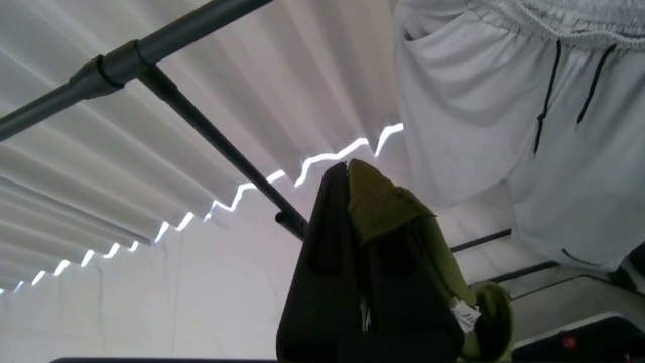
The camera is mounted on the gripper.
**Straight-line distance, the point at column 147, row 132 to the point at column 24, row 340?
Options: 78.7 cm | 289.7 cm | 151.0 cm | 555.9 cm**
151.0 cm

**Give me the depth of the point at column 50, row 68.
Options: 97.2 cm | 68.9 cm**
97.2 cm

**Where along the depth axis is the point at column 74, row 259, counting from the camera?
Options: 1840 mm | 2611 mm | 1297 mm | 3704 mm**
1840 mm

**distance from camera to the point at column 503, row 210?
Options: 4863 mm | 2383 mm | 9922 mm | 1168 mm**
1168 mm

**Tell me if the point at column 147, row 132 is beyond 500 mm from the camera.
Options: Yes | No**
Yes

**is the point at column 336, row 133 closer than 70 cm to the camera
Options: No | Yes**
No

